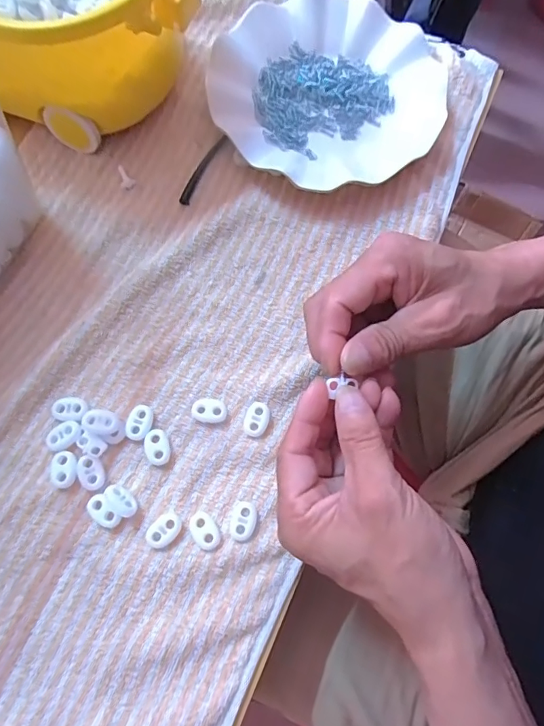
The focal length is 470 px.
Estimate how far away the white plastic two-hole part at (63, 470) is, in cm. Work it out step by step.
Edges: (63, 451), (63, 489)
True size ≈ 2.4 cm
Size in pixels = 489 − 451 = 38 px
Depth = focal length × true size ÷ size in pixels = 470 × 2.4 ÷ 38 = 29.7 cm
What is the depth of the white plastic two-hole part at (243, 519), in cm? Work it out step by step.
Edges: (247, 502), (239, 542)
True size ≈ 2.5 cm
Size in pixels = √((247 − 239)² + (542 − 502)²) = 41 px
Depth = focal length × true size ÷ size in pixels = 470 × 2.5 ÷ 41 = 28.7 cm
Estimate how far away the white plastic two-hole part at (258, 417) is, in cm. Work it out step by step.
Edges: (256, 401), (256, 438)
True size ≈ 2.4 cm
Size in pixels = 438 − 401 = 37 px
Depth = focal length × true size ÷ size in pixels = 470 × 2.4 ÷ 37 = 30.5 cm
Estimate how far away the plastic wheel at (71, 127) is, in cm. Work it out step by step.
Edges: (41, 113), (101, 143)
True size ≈ 4.9 cm
Size in pixels = √((101 − 41)² + (143 − 113)²) = 67 px
Depth = focal length × true size ÷ size in pixels = 470 × 4.9 ÷ 67 = 34.4 cm
